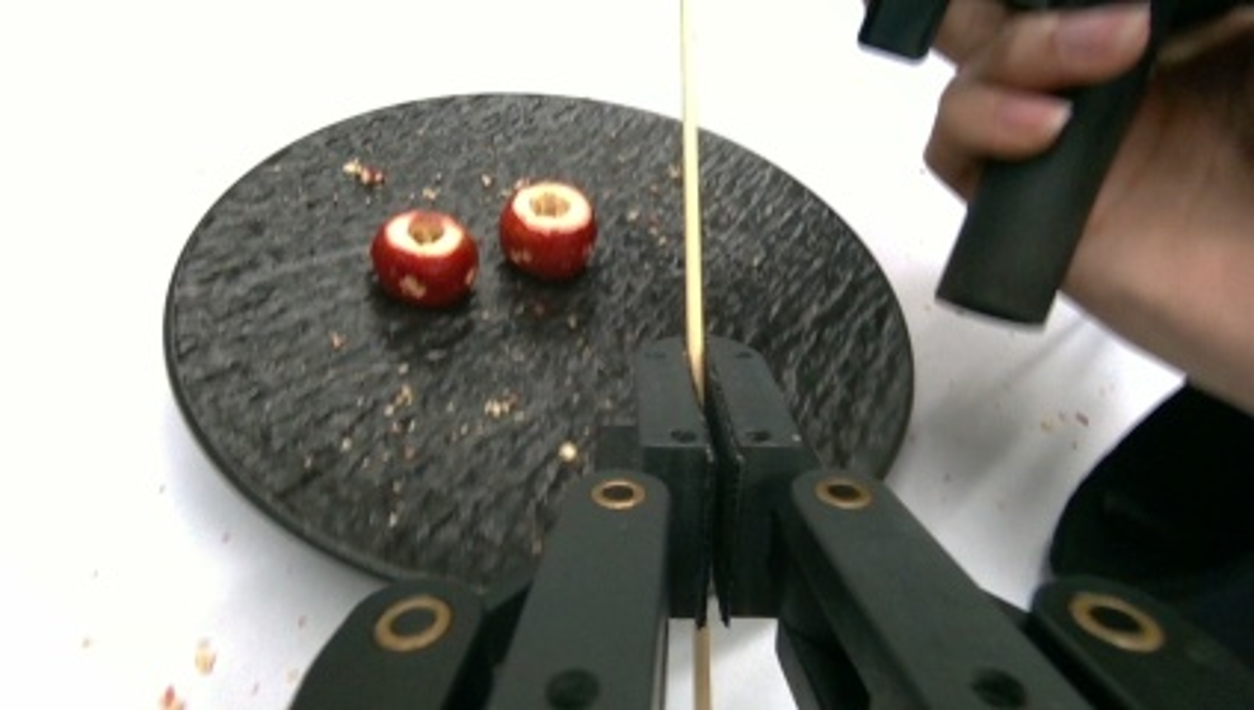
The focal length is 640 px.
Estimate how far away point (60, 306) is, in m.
0.180
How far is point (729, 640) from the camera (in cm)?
14.5
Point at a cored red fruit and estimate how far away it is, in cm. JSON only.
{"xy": [424, 252], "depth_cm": 17.9}
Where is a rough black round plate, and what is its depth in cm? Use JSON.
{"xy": [385, 415], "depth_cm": 15.8}
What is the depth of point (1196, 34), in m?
0.129
